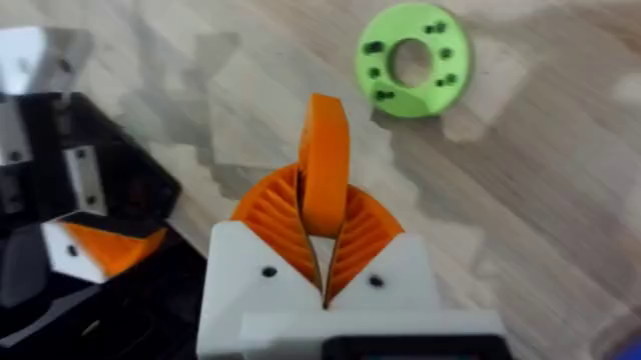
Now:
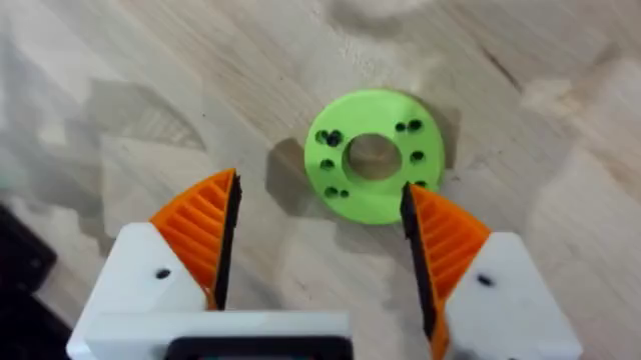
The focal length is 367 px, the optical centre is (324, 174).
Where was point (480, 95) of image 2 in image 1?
out of view
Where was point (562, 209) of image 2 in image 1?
[582, 84]
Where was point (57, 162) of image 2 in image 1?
[178, 109]
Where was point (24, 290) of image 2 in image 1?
[160, 216]
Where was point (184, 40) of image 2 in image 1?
out of view
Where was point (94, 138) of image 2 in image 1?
[203, 85]
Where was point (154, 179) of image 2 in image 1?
[246, 111]
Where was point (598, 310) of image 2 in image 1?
[629, 177]
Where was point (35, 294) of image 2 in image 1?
[167, 220]
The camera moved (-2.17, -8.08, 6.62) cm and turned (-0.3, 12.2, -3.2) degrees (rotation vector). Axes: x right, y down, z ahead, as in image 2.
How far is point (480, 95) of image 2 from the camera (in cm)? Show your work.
In image 1: out of view, so can't triangulate
Estimated depth ≈ 22.7 cm
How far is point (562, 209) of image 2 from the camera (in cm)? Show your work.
In image 1: (582, 84)
Lens distortion: small
Without the rotation = (582, 84) rotated by (0.3, -12.2, 3.2) degrees = (483, 103)
Parallax in y = 103 - 209 = -106 px
Pixels from centre = 103 - 174 = -71 px
Depth = (focal length · move down - pixels from centre · move ahead) / parallax = (367 · (-8.08) - (-71) · 6.62) / (-106) = (-2965.36 - (-470.02)) / (-106) = -2495.34 / (-106) = 23.5 cm
